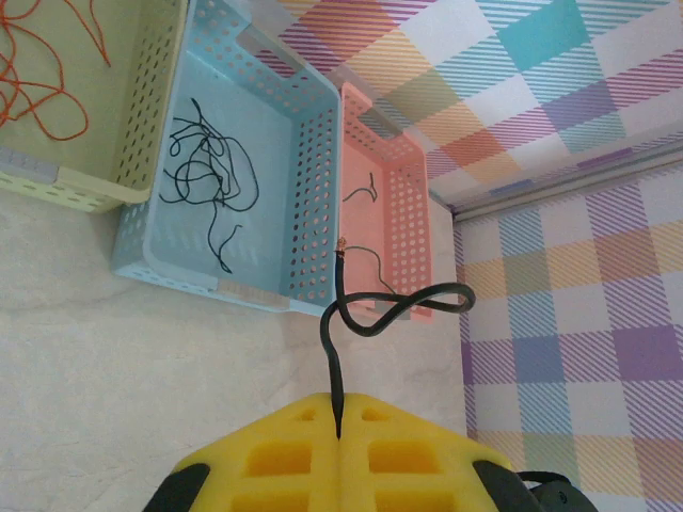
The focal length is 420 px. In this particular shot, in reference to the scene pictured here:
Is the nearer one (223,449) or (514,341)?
(223,449)

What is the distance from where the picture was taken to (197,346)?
404 millimetres

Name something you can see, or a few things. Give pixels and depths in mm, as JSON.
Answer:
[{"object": "blue basket", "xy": [310, 181], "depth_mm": 518}]

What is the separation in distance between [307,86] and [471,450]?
50.7 cm

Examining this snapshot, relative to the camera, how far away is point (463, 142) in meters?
0.736

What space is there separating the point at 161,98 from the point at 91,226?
0.123 meters

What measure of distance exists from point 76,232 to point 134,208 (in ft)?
0.176

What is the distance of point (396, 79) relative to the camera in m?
0.598

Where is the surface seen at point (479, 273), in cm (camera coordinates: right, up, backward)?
(31.9, -3.6, -92.6)

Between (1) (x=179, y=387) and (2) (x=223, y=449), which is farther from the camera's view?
(1) (x=179, y=387)

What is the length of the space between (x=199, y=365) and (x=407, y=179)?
444mm

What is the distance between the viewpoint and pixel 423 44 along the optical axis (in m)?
0.539

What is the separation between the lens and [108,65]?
0.386 metres

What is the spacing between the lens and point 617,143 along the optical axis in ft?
2.402

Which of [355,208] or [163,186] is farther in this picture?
[355,208]

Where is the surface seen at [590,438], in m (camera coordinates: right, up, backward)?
(0.437, -0.311, -0.710)

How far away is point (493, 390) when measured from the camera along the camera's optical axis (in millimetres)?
837

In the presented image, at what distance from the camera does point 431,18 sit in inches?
19.78
